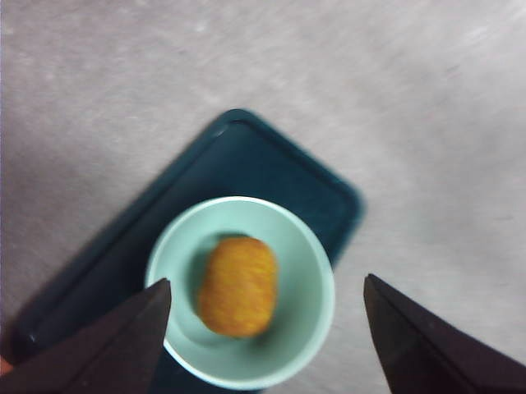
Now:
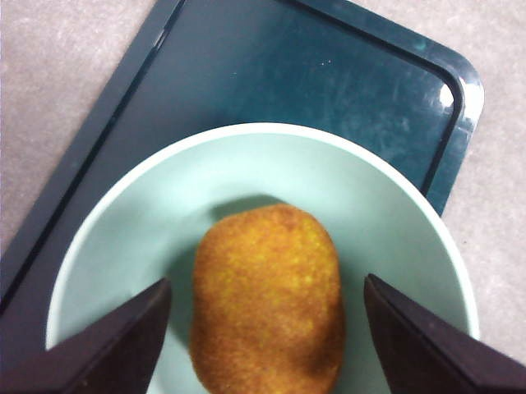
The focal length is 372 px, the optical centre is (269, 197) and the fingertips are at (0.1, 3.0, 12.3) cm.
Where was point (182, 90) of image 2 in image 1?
[212, 176]
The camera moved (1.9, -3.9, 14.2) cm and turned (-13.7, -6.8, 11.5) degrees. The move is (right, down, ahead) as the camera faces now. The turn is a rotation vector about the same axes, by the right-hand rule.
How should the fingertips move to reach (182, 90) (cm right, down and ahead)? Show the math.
In image 1: (212, 176)
Lens distortion: small
Corrected for the turn = (212, 176) rotated by (13.7, 6.8, -11.5) degrees = (243, 93)
Disparity in x = 243 - 182 = 61 px
Pixels from centre = 243 - 269 = -26 px
Depth = (focal length * move right - pixels from centre * move ahead) / disparity = (372 * 1.9 - (-26) * 14.2) / 61 = (706.8 - (-369.2)) / 61 = 1076 / 61 = 17.6 cm
Right of the camera = (x - centre x) * depth / focal length = (182 - 269) * 17.6 / 372 = -4.1 cm
Down from the camera = (y - centre y) * depth / focal length = (90 - 197) * 17.6 / 372 = -5.1 cm
From the fingertips = (right, down, depth) - fingertips = (-4.1, -5.1, 17.6) - (0.1, 3.0, 12.3) = (-4.2, -8.1, 5.3) cm
Would the fingertips close on that exact spot? no
